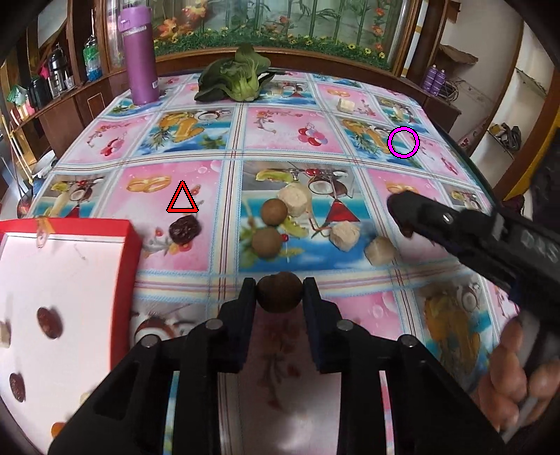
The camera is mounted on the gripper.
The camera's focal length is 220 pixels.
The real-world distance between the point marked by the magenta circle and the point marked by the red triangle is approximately 355 millimetres.
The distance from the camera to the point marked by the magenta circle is 308 millimetres.
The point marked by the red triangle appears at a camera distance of 185 millimetres.
